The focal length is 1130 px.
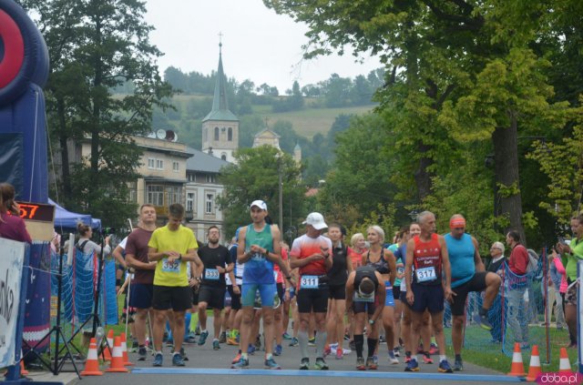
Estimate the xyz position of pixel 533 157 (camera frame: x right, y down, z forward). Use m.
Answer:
(6.68, -0.98, 31.31)

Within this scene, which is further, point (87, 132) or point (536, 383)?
point (87, 132)

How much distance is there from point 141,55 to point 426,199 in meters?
27.5

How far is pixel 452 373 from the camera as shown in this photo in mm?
13477

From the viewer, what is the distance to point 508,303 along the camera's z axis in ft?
58.2

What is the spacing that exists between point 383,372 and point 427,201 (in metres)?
20.9

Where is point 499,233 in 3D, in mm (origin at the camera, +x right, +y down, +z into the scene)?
(6058, 1193, 32969)

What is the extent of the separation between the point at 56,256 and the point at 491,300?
8173 mm

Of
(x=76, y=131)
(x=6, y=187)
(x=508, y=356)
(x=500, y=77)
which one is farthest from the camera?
(x=76, y=131)

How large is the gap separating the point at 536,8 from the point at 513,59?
43.9 feet

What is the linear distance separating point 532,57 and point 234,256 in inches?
517

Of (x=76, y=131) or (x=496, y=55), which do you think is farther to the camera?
(x=76, y=131)

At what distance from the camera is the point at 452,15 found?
2994cm

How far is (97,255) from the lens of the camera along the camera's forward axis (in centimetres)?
1719

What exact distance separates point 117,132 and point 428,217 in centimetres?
4422

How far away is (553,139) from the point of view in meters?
38.8

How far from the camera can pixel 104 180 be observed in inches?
2170

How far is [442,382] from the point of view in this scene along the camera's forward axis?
12.3 m

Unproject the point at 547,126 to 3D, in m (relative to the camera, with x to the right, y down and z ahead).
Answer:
(8.69, -2.25, 38.41)

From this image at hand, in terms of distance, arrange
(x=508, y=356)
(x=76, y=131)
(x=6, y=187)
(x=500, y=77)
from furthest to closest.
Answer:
(x=76, y=131) > (x=500, y=77) > (x=508, y=356) > (x=6, y=187)

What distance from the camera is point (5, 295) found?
8969 mm

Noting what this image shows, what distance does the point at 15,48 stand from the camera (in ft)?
44.5

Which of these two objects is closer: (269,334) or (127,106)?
(269,334)
